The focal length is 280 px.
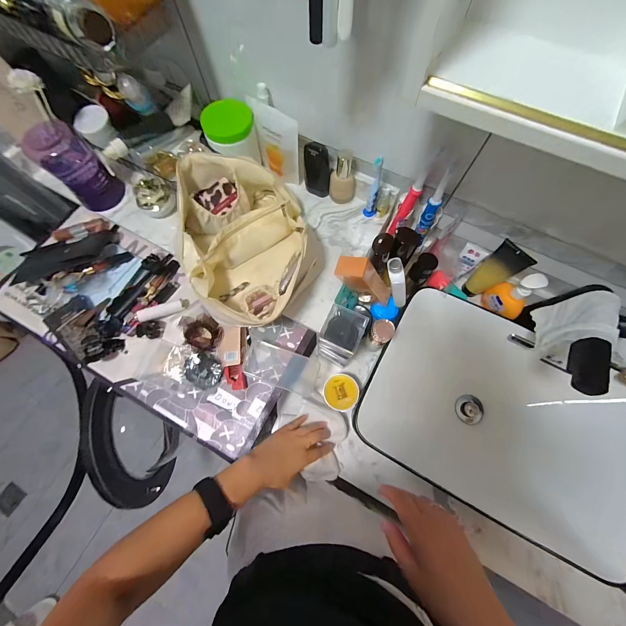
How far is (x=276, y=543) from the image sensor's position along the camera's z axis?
0.38 meters

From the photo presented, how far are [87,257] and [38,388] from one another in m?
1.05

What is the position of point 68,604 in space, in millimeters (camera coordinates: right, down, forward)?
(-208, 248, 234)

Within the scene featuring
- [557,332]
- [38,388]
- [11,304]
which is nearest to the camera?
[557,332]

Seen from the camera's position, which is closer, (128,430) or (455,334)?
(455,334)

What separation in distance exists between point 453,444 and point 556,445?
0.18m

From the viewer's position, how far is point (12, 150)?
1.751ft

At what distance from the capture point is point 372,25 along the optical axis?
0.33 m

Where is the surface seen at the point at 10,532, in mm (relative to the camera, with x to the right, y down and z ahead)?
(-1169, 849, 1063)

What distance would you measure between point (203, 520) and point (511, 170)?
2.511 feet

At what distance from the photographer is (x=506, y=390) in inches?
22.43

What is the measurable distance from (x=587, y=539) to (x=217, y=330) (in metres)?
0.71

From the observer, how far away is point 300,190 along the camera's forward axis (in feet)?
1.89

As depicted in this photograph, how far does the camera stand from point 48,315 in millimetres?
527

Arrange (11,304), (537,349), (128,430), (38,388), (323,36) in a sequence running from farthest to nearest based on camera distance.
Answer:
(38,388) > (128,430) > (11,304) > (537,349) > (323,36)

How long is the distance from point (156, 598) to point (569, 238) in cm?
158.5

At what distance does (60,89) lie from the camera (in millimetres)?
544

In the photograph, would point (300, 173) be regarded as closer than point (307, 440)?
No

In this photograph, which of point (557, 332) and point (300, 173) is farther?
point (300, 173)

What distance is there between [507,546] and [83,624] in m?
0.59

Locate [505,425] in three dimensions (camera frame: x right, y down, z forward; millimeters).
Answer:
(398, 233, 569)

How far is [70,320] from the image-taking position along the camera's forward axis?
0.51m

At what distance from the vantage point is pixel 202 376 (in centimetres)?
48.8
